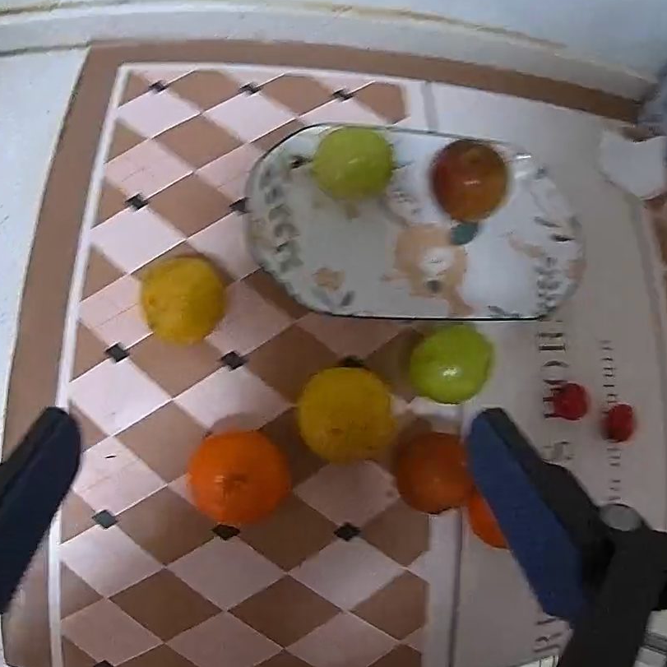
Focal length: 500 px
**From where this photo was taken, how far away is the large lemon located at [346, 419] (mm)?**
282 mm

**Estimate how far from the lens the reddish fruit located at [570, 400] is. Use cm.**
32.5 cm

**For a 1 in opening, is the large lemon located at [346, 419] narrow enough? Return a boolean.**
false

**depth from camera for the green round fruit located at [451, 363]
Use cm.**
30.7 cm

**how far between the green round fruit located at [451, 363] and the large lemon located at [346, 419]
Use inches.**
3.2 in

